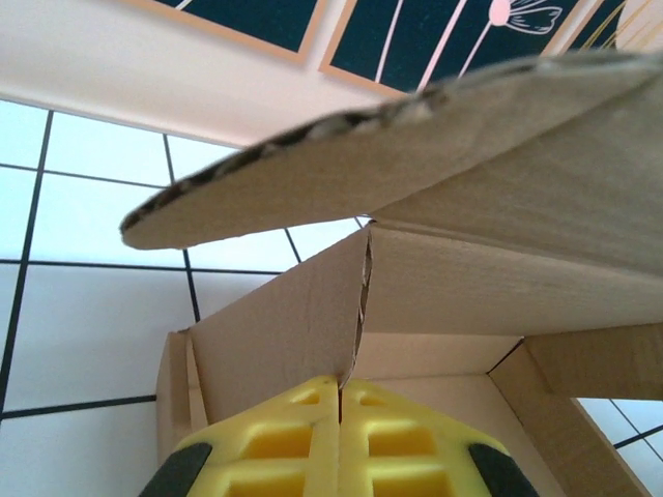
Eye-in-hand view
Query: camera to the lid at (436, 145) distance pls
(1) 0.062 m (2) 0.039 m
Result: (1) 0.062 m
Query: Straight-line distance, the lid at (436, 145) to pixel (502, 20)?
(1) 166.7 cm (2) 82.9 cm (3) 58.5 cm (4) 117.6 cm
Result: (3) 58.5 cm
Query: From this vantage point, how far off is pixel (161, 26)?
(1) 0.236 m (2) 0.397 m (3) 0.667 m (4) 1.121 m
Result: (2) 0.397 m
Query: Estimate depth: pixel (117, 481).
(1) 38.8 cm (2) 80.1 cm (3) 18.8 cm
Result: (3) 18.8 cm
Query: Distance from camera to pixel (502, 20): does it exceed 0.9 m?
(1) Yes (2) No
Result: (2) No
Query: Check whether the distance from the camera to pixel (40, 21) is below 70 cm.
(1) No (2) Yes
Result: (2) Yes
